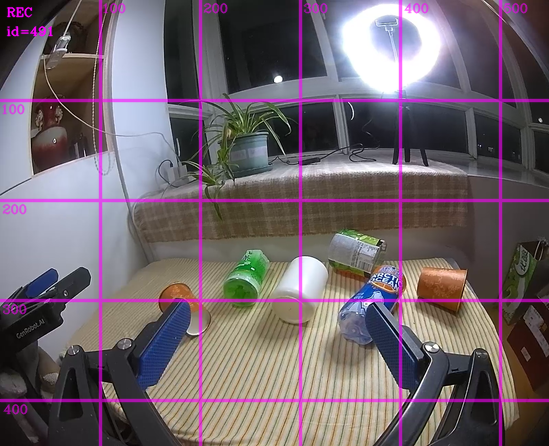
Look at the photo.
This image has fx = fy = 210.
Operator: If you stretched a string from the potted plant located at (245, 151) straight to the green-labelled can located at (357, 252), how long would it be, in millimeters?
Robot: 405
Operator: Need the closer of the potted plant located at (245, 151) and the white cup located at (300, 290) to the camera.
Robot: white cup
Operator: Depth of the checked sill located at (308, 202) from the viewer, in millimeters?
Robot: 447
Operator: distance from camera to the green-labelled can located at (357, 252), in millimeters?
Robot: 366
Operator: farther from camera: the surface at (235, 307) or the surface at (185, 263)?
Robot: surface at (185, 263)
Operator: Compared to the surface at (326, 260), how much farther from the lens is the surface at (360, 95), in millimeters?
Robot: 424
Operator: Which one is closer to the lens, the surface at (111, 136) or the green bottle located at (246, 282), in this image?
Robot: green bottle located at (246, 282)
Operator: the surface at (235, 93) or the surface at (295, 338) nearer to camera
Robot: surface at (295, 338)
